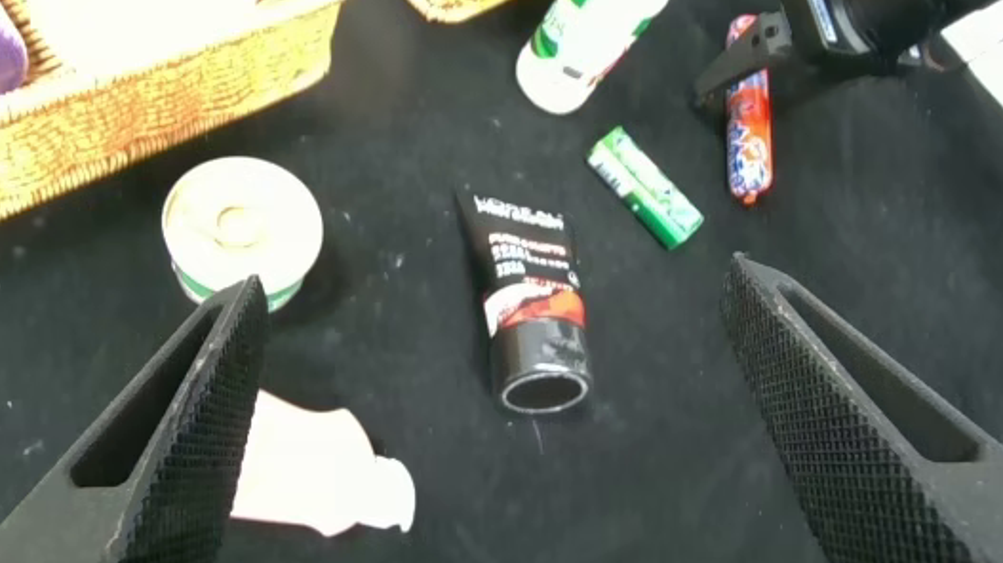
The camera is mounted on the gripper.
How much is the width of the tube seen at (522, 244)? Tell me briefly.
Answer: Around 49 millimeters, I'd say.
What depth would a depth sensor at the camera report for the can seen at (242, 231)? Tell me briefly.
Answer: Depth: 263 millimeters.
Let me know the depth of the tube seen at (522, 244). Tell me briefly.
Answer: Roughly 323 millimeters.
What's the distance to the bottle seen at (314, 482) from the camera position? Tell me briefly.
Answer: Somewhere near 243 millimeters.
